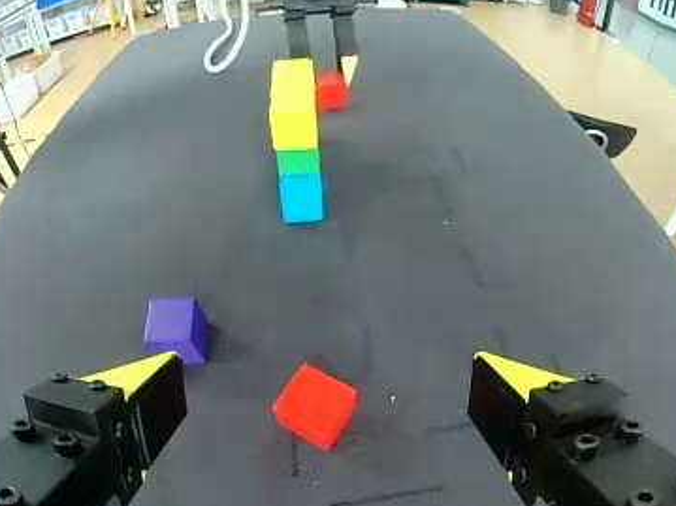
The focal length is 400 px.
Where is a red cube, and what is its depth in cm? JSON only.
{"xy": [315, 407], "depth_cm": 17.2}
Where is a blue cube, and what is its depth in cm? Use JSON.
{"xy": [302, 204], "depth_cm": 29.1}
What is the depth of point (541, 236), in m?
0.285
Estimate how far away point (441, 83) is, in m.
0.470
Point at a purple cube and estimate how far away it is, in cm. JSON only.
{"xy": [176, 326], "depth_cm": 20.2}
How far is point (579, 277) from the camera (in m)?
0.254
